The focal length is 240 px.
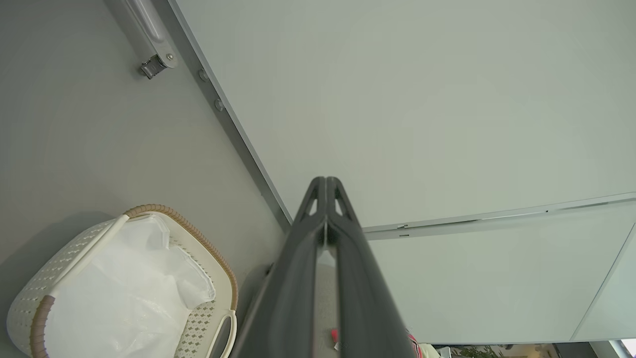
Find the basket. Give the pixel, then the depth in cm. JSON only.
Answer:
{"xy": [59, 278], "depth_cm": 27.0}

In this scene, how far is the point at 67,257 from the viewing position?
308 millimetres

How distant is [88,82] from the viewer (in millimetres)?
438

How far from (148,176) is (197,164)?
149 millimetres

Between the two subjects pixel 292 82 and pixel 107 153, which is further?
pixel 292 82

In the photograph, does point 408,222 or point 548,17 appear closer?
point 548,17

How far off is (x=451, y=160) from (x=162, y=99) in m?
0.801

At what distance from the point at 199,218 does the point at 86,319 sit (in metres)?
0.328

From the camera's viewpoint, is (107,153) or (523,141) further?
(523,141)

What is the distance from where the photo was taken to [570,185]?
2.162 feet

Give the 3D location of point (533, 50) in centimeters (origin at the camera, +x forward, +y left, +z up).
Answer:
(49.2, -45.6, 29.6)

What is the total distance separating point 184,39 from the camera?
2.007ft

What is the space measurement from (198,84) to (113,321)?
644 millimetres

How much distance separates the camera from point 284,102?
670mm

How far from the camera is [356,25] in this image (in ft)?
1.799

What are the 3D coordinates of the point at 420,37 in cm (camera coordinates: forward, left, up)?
(53.8, -22.5, 34.5)

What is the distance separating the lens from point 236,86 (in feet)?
2.166

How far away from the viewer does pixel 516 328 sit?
1000 mm
